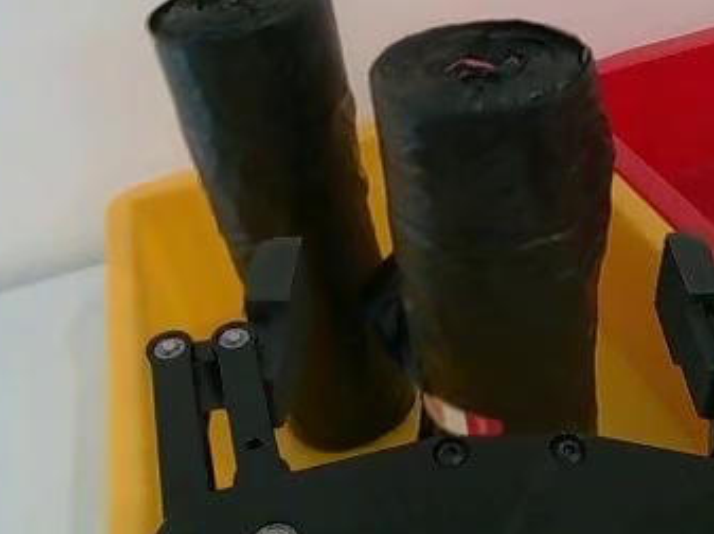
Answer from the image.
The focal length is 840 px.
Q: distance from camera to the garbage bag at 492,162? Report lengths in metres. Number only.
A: 0.160
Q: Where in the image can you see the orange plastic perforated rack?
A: Not in the image.
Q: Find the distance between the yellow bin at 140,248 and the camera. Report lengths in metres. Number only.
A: 0.332
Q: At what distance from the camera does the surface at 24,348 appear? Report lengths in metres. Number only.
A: 0.401
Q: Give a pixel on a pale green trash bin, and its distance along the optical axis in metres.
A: No pale green trash bin in this image.
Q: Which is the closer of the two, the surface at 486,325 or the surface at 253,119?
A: surface at 486,325
